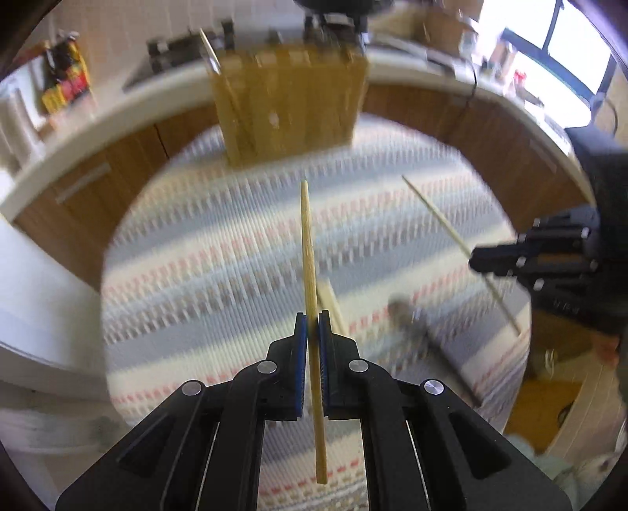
nearer the camera? the spot at pixel [311, 333] or the striped woven mat at [196, 252]
Answer in JSON.
Answer: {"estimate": "spot at pixel [311, 333]"}
Depth ordering question: the spot at pixel [449, 370] in front of the tan wooden chopstick at [308, 244] relative to the camera? Answer in JSON.
Answer: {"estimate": false}
Guess how far the tan slotted utensil basket at [289, 106] is from the lens. In cm, please. Answer in JSON.
Answer: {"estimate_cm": 23.6}
How far back from the lens is the spot at pixel [468, 132], in cm? Answer in JSON.
Answer: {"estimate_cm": 68.2}
Would the spot at pixel [232, 184] be farther from the viewpoint than the spot at pixel [445, 174]? Answer in JSON.
Answer: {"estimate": false}
From the camera, how far is the spot at pixel [156, 275], in cm? Answer in JSON.
Answer: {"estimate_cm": 22.6}
Depth to the spot at pixel [353, 182], please. In cm, please. Answer in JSON.
Answer: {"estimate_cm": 30.3}
